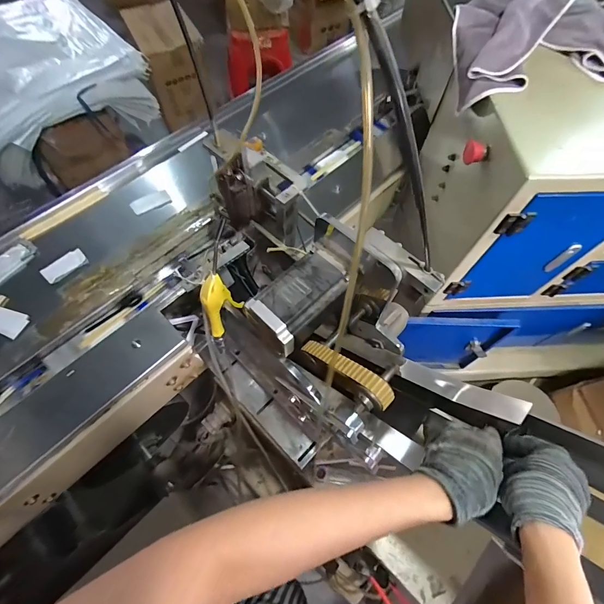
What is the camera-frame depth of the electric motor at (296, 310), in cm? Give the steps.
Opposite edges: (260, 336), (336, 261)
True size across the view ~ 15.8 cm
Size in the image = sqrt((336 - 260)**2 + (336 - 261)**2) = 107 px
Focal length ~ 350 px
Distance from the camera = focal length * true size / size in the image = 350 * 15.8 / 107 = 51.7 cm
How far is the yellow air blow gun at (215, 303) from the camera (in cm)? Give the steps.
Opposite edges: (210, 273), (219, 339)
True size across the view ~ 11.3 cm
Size in the image = sqrt((219 - 210)**2 + (339 - 273)**2) = 67 px
Distance from the camera = focal length * true size / size in the image = 350 * 11.3 / 67 = 59.0 cm
